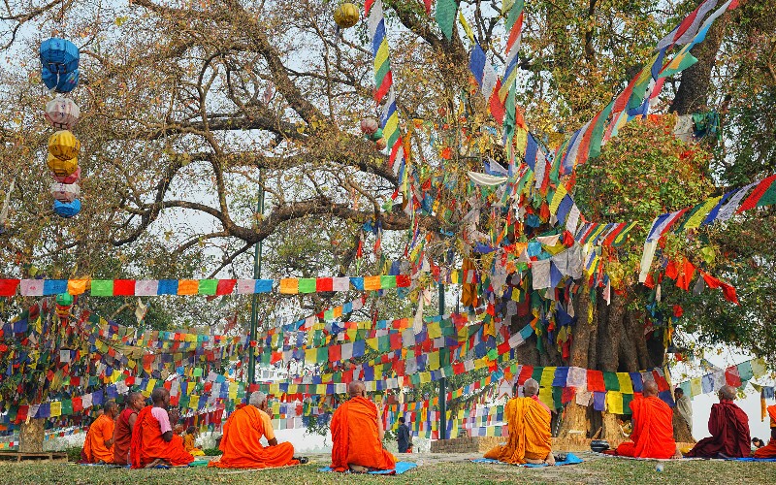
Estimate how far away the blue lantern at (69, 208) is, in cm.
1196.9
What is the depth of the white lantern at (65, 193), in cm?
1165.6
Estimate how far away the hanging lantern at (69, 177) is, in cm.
1157.8
